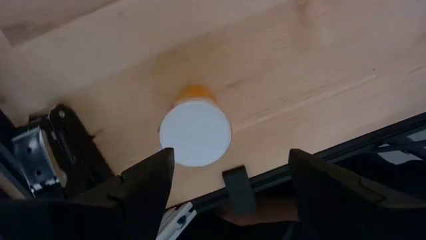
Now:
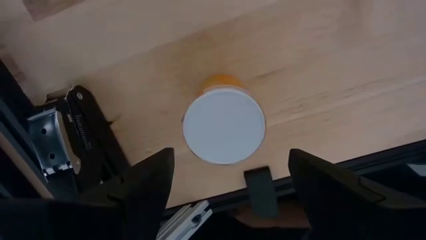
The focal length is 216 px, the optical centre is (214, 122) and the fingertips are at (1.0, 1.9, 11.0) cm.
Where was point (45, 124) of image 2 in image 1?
[30, 143]
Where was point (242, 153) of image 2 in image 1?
[212, 155]
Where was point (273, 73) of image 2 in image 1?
[240, 81]
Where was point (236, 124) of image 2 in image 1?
[204, 132]
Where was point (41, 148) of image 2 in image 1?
[27, 166]
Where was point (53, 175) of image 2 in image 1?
[40, 190]
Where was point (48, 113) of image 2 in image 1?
[33, 132]
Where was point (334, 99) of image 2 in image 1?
[295, 101]
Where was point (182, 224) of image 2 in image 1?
[168, 226]
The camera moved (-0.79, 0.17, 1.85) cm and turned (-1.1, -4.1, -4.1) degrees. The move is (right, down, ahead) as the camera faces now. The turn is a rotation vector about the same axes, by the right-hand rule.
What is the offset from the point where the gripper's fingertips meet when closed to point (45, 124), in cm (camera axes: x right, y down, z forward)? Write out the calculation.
In image 1: (30, 143)
Lens distortion: small, but the point shifts too little to triangulate reliably
Depth ~ 14.1 cm
Right of the camera ~ -11.2 cm
Down from the camera ~ 0.1 cm
From the fingertips = (right, down, depth) - fingertips = (-11.2, 0.1, 14.1) - (1.0, 1.9, 11.0) = (-12.2, -1.8, 3.1) cm
Between the fingers? no
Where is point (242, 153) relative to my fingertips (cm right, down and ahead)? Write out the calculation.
In image 1: (212, 155)
Lens distortion: small
Corrected for the turn = (212, 155) rotated by (1.1, 4.1, 4.1) degrees = (225, 151)
Parallax in x = 225 - 242 = -17 px
Pixels from centre = 225 - 214 = 11 px
Depth = (focal length * move right - pixels from centre * move ahead) / parallax = (216 * (-0.79) - 11 * 1.85) / (-17) = (-170.64 - 20.35) / (-17) = -190.99 / (-17) = 11.2 cm
Right of the camera = (x - centre x) * depth / focal length = (242 - 214) * 11.2 / 216 = 1.5 cm
Down from the camera = (y - centre y) * depth / focal length = (153 - 122) * 11.2 / 216 = 1.6 cm
From the fingertips = (right, down, depth) - fingertips = (1.5, 1.6, 11.2) - (1.0, 1.9, 11.0) = (0.5, -0.3, 0.2) cm
Between the fingers? yes
